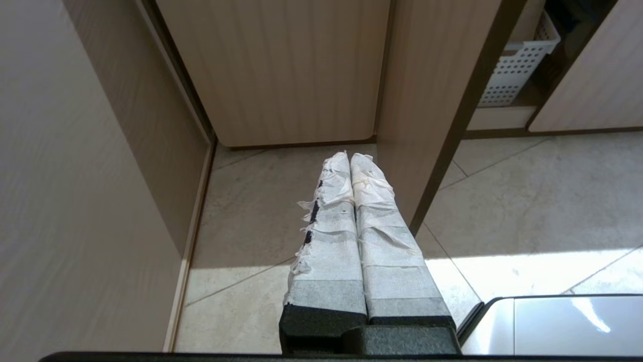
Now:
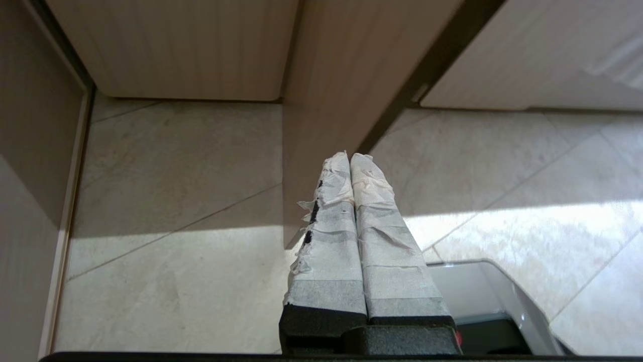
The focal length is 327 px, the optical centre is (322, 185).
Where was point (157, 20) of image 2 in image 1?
[265, 73]
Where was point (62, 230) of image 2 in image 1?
[184, 260]
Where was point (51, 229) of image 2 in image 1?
[177, 258]
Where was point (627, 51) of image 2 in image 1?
out of view
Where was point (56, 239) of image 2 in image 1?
[179, 267]
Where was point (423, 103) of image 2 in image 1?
[531, 129]
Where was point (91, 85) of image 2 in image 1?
[213, 139]
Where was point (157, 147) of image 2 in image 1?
[263, 188]
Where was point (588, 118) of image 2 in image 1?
out of view
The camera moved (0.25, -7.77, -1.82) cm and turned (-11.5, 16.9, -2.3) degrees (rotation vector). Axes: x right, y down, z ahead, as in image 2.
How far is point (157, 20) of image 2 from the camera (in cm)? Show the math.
Match in image 1: (265, 73)
Lens distortion: small
Corrected for the turn = (265, 73) rotated by (11.5, -16.9, 2.3) degrees = (152, -30)
Parallax in y = -30 - 20 = -50 px
Pixels from centre = -30 - 185 = -215 px
Depth = (focal length · move down - pixels from centre · move ahead) / parallax = (327 · (-7.77) - (-215) · (-1.82)) / (-50) = (-2540.79 - 391.3) / (-50) = -2932.09 / (-50) = 58.6 cm
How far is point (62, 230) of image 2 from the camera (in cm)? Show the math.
Match in image 1: (184, 260)
Lens distortion: small
Corrected for the turn = (184, 260) rotated by (11.5, -16.9, 2.3) degrees = (53, 192)
Parallax in y = 192 - 230 = -38 px
Pixels from centre = 192 - 185 = 7 px
Depth = (focal length · move down - pixels from centre · move ahead) / parallax = (327 · (-7.77) - 7 · (-1.82)) / (-38) = (-2540.79 - (-12.74)) / (-38) = -2528.05 / (-38) = 66.5 cm
